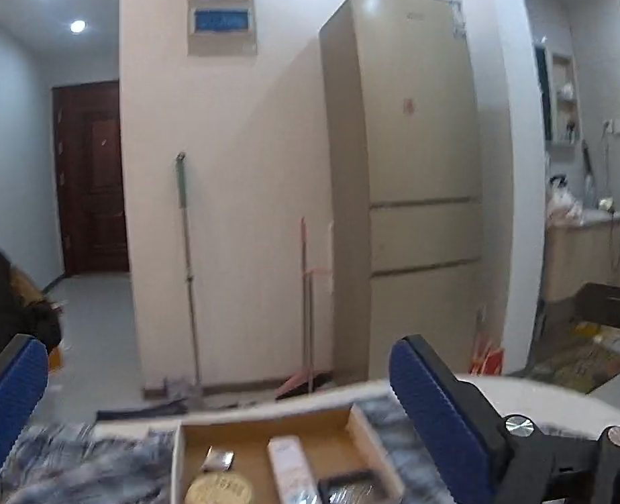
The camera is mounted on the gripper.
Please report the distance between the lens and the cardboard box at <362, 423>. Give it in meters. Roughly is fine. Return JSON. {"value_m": 0.51}
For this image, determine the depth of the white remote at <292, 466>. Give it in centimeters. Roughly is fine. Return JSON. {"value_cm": 46}
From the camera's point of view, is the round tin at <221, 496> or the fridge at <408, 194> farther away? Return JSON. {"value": "fridge"}
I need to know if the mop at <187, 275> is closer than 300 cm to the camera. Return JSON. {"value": true}
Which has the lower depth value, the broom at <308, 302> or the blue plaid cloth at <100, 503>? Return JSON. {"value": "blue plaid cloth"}
